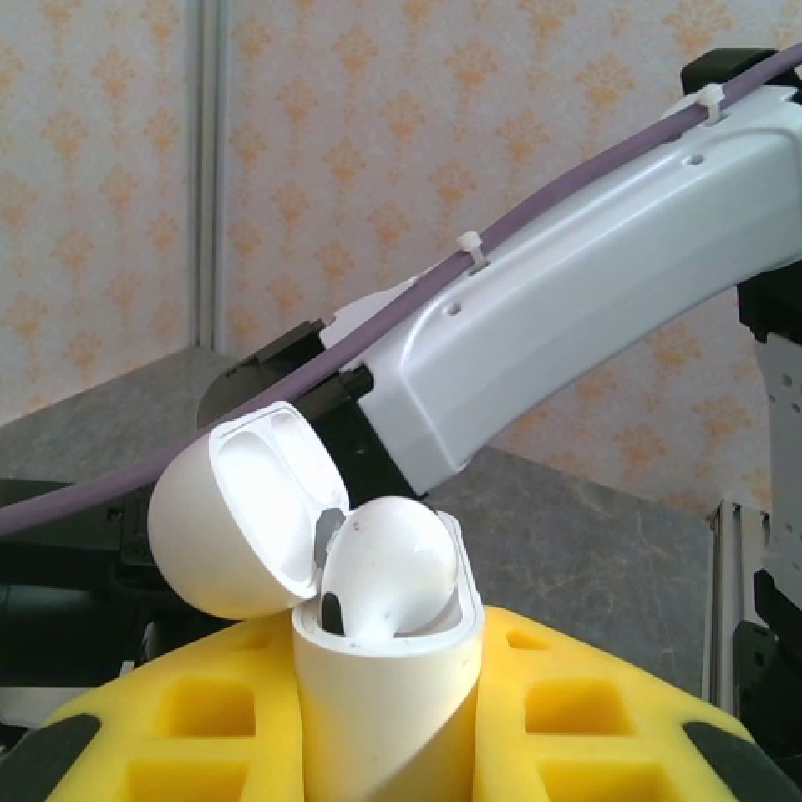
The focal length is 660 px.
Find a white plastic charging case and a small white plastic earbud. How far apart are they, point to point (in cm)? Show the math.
White plastic charging case: pixel (241, 502), depth ≈ 8.2 cm
Small white plastic earbud: pixel (390, 577), depth ≈ 7.6 cm
Gap across the image ≈ 2.0 cm
Depth gap = 8.2 − 7.6 = 0.6 cm
Straight-line distance = √(gap across the image² + depth gap²) = √(2.0² + 0.6²) = 2.1 cm
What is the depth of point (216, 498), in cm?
8.1
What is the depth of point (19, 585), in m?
0.211
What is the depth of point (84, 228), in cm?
75.2
